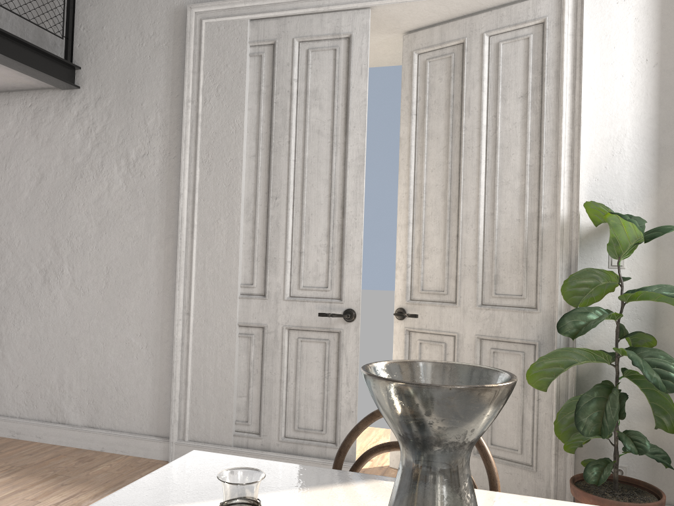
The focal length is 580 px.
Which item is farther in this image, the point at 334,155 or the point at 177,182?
the point at 177,182

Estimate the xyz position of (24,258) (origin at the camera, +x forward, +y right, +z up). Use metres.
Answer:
(4.14, -2.22, 0.00)

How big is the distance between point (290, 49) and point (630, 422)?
2.85 metres

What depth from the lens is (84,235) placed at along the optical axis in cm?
400

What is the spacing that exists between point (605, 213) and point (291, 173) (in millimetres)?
1780

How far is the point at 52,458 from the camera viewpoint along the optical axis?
3.69m

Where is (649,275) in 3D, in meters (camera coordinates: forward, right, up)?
(2.97, 1.59, -0.09)

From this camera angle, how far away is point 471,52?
3491 mm

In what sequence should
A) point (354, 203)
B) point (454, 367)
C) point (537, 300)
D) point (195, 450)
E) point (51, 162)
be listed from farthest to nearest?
point (51, 162) > point (354, 203) > point (537, 300) > point (195, 450) > point (454, 367)

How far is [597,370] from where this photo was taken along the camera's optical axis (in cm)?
303

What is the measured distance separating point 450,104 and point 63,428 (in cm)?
332

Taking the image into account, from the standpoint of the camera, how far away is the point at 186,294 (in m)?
3.74

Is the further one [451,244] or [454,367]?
[451,244]

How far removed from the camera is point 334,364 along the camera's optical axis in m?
3.49

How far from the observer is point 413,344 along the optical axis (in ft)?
12.1

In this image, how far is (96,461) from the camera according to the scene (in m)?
3.66

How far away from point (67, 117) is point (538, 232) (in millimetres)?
3222

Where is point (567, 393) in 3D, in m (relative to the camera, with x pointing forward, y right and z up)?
(3.05, 1.21, -0.71)

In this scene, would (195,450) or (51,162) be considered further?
(51,162)

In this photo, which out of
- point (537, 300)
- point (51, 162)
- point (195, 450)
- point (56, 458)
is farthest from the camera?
point (51, 162)

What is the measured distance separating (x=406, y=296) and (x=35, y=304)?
2.59 meters

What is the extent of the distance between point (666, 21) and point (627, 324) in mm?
1562

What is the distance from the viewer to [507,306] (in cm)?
330
